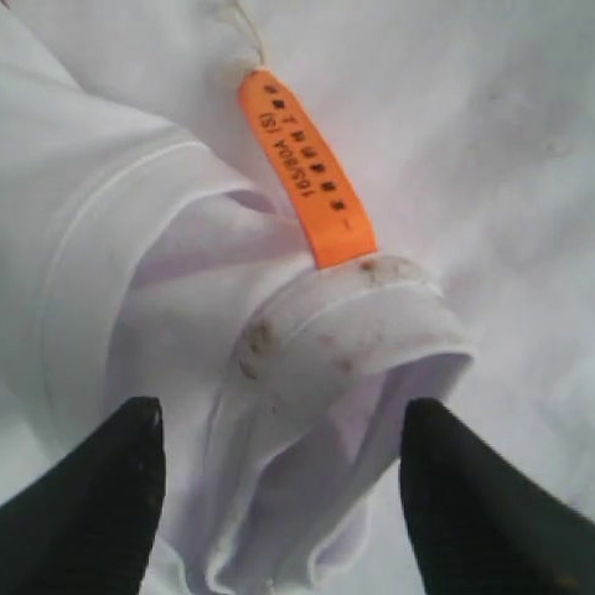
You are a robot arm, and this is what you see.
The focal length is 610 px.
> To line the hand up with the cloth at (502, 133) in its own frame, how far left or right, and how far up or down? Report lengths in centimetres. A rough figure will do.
Move the gripper 5cm to the right and 5cm up.
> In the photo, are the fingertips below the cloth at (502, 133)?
Yes.
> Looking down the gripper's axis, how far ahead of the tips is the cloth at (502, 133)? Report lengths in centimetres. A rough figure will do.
Roughly 4cm ahead of the tips.
